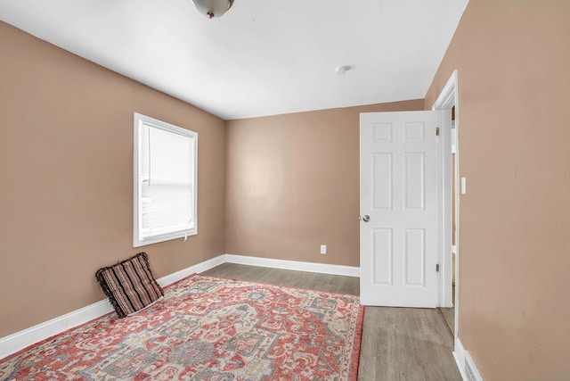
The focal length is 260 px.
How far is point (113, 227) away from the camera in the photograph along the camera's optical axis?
273 cm

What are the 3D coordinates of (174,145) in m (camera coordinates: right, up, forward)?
(-1.49, 0.60, 3.48)

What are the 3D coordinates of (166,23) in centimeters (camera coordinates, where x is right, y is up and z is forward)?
(-90, 127, 197)

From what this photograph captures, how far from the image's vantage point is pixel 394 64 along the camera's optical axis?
8.45ft

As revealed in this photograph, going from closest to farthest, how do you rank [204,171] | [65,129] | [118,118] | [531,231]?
1. [531,231]
2. [65,129]
3. [118,118]
4. [204,171]

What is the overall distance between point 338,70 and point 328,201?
1884 mm

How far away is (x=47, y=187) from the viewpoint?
219 cm

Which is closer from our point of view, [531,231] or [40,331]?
[531,231]

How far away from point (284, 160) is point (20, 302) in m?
3.29

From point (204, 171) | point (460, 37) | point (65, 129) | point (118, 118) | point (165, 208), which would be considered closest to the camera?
point (460, 37)

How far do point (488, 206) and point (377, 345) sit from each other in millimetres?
1366

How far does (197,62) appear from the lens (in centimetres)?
255

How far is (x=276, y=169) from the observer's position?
13.9 feet

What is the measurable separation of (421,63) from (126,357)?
3597 millimetres

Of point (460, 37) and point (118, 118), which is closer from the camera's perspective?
point (460, 37)

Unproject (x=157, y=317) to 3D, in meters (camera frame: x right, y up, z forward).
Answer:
(-1.25, -1.24, 2.54)

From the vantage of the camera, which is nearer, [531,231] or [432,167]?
[531,231]

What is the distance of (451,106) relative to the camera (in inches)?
101

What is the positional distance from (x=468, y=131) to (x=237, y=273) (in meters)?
3.34

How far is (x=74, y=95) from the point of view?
7.80ft

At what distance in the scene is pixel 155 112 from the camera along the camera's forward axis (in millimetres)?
3205

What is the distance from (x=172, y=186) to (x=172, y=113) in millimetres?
964

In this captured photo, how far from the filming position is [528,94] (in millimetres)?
1043
